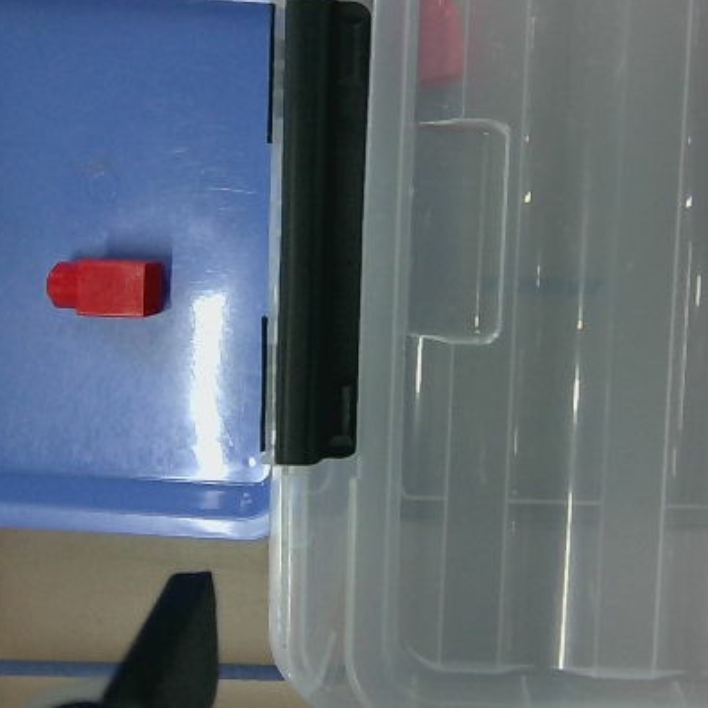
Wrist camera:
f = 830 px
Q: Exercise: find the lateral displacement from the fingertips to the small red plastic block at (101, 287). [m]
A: In the left-right direction, the small red plastic block at (101, 287) is displaced from the claw by 0.183 m to the left.
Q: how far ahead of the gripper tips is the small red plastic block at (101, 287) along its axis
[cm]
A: The axial distance from the jaws to the small red plastic block at (101, 287) is 30.1 cm.
